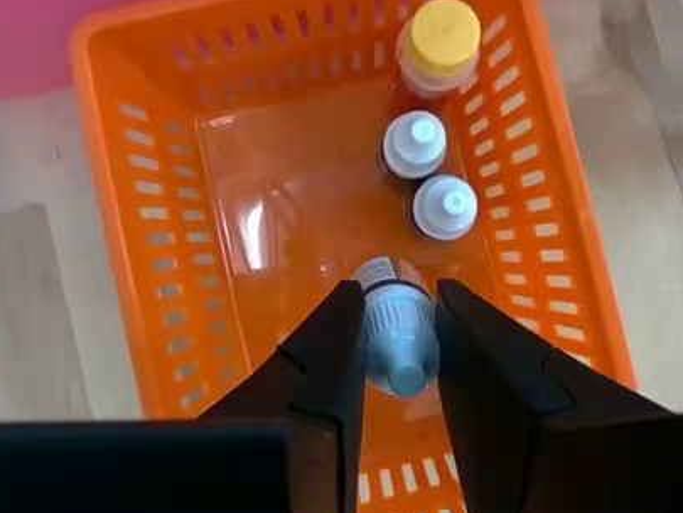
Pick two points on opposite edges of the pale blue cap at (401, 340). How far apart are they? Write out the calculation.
Actual size: about 2.1 cm
Edges: (398, 286), (405, 397)
Apparent size = sqrt((405 - 398)^2 + (397 - 286)^2) = 111 px
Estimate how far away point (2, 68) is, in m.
0.155
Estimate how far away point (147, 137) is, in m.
0.149
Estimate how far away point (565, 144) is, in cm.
13.0
